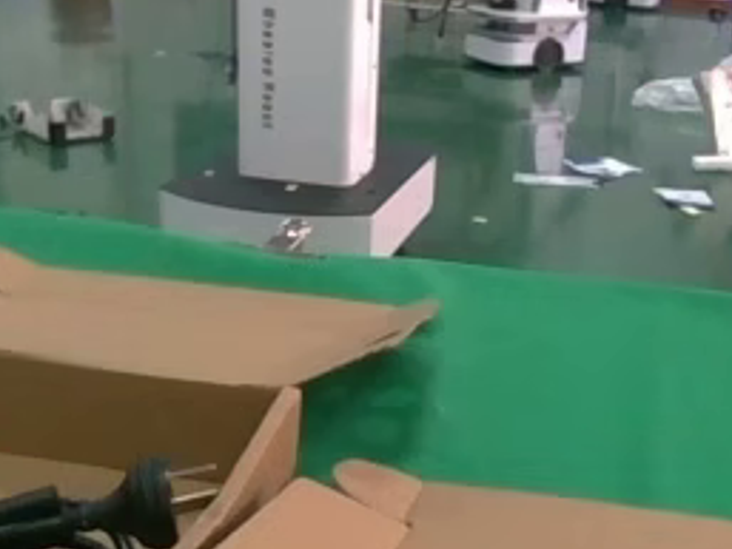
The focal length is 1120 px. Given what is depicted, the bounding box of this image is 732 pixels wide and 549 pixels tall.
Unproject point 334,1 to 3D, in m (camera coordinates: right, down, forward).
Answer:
(-0.067, -0.611, 2.517)

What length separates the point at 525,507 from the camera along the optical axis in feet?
1.579

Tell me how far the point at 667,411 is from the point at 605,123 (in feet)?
13.304

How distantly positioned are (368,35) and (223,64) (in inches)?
122.77

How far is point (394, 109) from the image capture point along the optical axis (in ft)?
15.053

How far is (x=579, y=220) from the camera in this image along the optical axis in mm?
3407

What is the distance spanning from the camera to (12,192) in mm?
3594

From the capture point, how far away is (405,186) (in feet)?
9.081

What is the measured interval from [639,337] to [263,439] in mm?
306

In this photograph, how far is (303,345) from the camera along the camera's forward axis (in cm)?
58.5

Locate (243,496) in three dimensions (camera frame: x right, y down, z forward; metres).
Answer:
(-0.045, 0.083, 0.422)

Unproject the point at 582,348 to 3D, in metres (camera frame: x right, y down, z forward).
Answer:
(0.130, 0.044, 0.661)

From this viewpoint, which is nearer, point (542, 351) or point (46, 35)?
point (542, 351)

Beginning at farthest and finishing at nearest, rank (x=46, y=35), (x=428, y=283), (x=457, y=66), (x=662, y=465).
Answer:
(x=46, y=35) → (x=457, y=66) → (x=428, y=283) → (x=662, y=465)

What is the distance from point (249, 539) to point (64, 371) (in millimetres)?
174

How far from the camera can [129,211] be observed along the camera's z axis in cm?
347.4

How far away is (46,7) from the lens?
6731 millimetres

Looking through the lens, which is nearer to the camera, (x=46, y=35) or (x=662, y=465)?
(x=662, y=465)

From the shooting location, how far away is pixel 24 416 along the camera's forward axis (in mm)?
532

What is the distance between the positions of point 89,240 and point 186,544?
1.552 ft

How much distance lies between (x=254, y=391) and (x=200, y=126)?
407.3cm

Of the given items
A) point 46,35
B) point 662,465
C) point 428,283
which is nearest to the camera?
point 662,465
